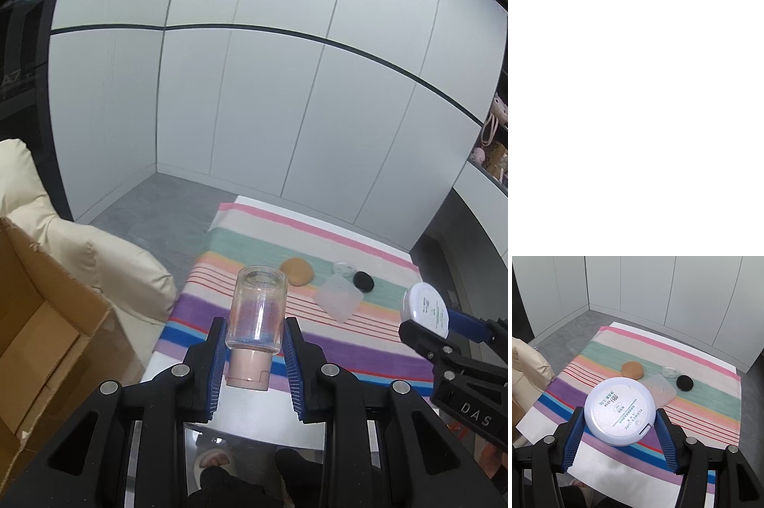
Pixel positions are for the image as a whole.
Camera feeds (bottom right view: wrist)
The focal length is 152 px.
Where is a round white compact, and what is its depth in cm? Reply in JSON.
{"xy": [619, 411], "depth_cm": 11.1}
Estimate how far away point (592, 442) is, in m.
0.312
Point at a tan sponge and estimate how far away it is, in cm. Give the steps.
Position in the image: (632, 370)
Edges: (621, 367), (644, 372)
Size in pixels = sqrt((644 - 621)^2 + (372 - 367)^2) = 24 px
Physical size ≈ 6.8 cm
Depth = focal length * physical size / size in pixels = 152 * 6.8 / 24 = 43.1 cm
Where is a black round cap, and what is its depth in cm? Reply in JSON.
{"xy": [684, 383], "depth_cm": 40.8}
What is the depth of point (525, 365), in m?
0.426
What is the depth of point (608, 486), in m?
0.247
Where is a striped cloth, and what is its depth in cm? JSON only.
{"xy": [703, 408], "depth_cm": 36.1}
